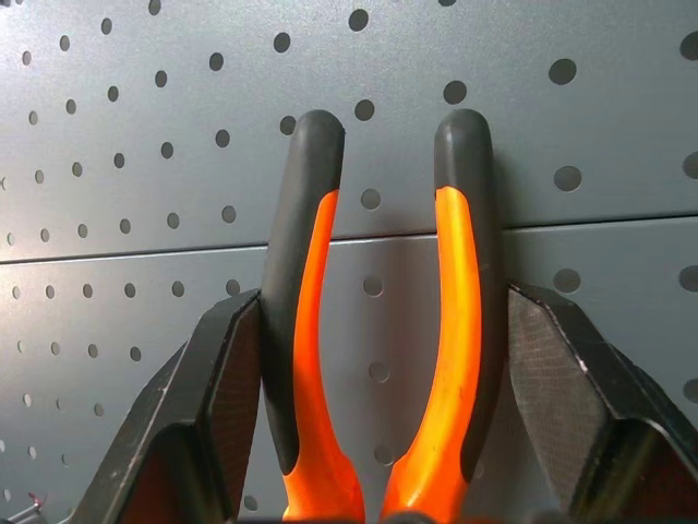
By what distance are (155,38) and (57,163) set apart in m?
0.07

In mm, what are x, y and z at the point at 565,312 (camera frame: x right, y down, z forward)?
(40, 9, 76)

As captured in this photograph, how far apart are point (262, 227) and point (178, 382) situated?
0.08m

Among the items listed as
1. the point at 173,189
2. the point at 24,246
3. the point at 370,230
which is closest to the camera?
the point at 370,230

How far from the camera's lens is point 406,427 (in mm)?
124

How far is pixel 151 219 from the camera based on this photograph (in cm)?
16.2

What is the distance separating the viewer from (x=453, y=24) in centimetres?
11.4

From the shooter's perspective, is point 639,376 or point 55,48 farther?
point 55,48

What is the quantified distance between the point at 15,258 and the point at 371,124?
0.604 feet

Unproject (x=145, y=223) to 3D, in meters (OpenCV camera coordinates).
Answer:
(-0.076, -0.015, 0.163)

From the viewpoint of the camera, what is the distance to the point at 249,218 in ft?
0.47

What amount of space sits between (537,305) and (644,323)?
0.136 ft

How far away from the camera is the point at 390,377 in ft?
0.41

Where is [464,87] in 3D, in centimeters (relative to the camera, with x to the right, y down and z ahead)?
(3.2, -4.7, 11.4)

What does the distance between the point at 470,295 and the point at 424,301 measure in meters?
0.04

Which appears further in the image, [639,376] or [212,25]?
[212,25]

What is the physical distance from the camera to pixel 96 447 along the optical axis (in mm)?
185

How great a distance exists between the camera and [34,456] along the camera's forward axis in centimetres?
20.7

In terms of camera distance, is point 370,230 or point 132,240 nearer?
point 370,230

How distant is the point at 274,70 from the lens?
0.14 m

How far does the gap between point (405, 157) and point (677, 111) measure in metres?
0.07

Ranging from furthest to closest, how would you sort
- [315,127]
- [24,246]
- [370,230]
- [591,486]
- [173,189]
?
[24,246], [173,189], [370,230], [315,127], [591,486]

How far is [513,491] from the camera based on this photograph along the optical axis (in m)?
0.11
